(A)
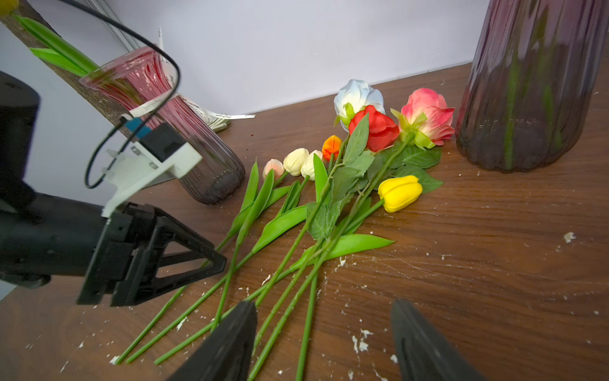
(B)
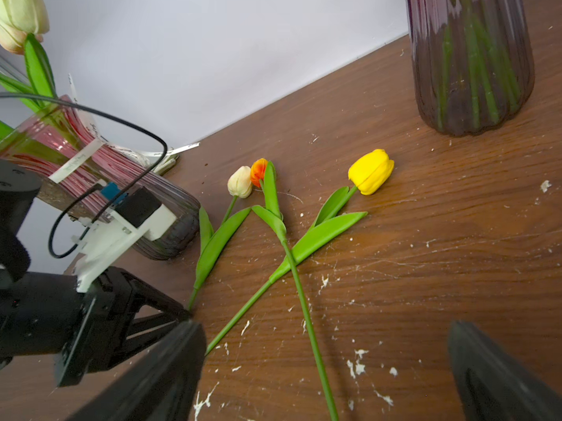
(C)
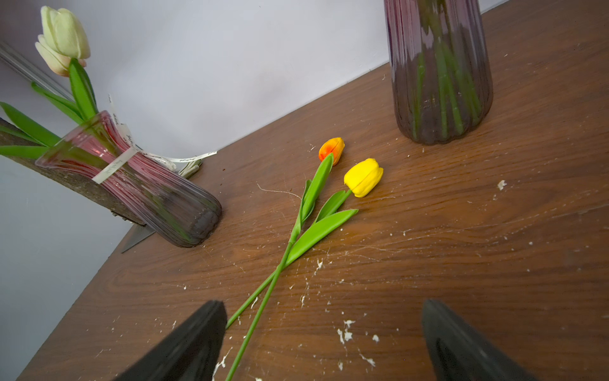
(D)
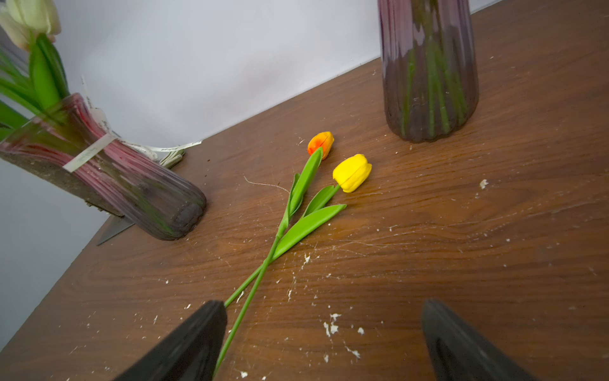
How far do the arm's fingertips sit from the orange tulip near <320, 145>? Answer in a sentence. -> The distance from the fingertips to the orange tulip near <320, 145> is 25.6 cm.
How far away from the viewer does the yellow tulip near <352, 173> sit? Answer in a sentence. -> Seen from the camera, the yellow tulip near <352, 173> lies at a depth of 24.7 cm.
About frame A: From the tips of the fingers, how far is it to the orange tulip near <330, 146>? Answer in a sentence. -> The distance from the fingertips to the orange tulip near <330, 146> is 26.1 cm.
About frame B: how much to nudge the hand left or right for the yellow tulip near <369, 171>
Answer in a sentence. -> Centering the tool tip on the yellow tulip near <369, 171> calls for a sideways translation of 5.3 cm to the right.
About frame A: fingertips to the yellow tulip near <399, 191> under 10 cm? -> No
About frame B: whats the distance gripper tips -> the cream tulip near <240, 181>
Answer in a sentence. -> The separation between the fingertips and the cream tulip near <240, 181> measures 31.4 cm.
